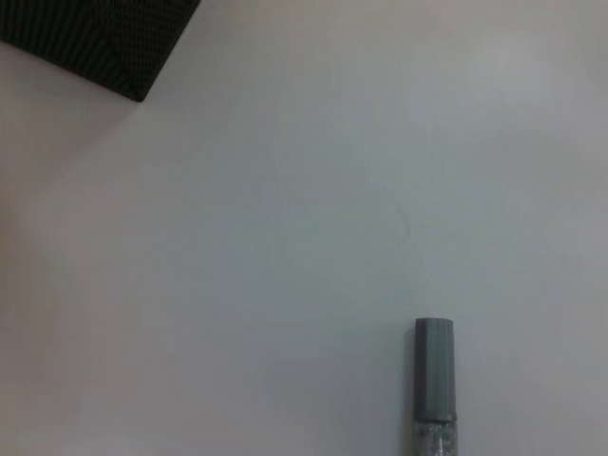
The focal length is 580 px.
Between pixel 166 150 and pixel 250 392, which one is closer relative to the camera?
pixel 250 392

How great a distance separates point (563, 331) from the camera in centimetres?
20.7

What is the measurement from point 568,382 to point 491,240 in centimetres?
5.5

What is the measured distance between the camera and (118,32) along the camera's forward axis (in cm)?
18.4

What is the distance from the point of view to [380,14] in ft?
0.78

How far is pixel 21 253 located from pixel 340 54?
0.466ft

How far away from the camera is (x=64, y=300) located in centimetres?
20.5

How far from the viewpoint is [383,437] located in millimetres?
195

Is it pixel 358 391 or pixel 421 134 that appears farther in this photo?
pixel 421 134

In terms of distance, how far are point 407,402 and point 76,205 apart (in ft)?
0.45

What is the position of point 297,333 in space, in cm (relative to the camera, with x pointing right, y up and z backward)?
(0.0, -3.7, -20.4)

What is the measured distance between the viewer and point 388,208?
0.22 metres

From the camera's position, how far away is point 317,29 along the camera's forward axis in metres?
0.23

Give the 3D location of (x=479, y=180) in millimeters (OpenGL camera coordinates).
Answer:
(69, 19, -221)

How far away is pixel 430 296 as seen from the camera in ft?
0.68

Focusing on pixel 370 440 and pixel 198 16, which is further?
pixel 198 16

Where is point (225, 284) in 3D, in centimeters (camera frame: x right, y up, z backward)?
(-2.6, -1.9, -20.8)

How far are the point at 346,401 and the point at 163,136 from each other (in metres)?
0.12

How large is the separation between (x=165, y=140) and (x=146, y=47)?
3.4 centimetres

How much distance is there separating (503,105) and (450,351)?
101 mm

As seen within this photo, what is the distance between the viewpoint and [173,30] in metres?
0.22
